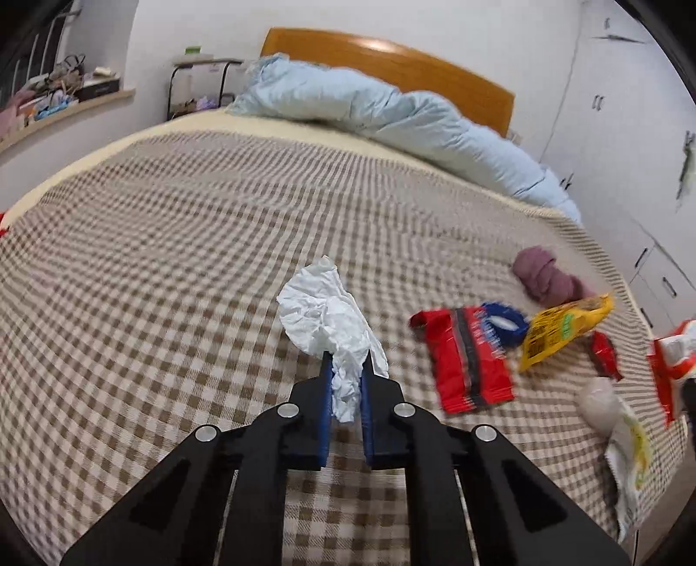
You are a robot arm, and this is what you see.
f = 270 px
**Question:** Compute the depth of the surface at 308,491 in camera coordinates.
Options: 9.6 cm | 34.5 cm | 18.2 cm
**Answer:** 9.6 cm

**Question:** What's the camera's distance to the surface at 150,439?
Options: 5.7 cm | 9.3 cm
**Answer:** 9.3 cm

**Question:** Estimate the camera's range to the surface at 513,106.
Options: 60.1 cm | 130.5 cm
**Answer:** 130.5 cm

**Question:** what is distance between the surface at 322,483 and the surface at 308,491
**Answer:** 0.8 cm

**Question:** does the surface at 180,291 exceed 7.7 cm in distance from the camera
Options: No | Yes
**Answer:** Yes

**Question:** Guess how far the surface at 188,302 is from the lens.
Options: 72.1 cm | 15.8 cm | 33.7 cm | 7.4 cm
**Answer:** 15.8 cm

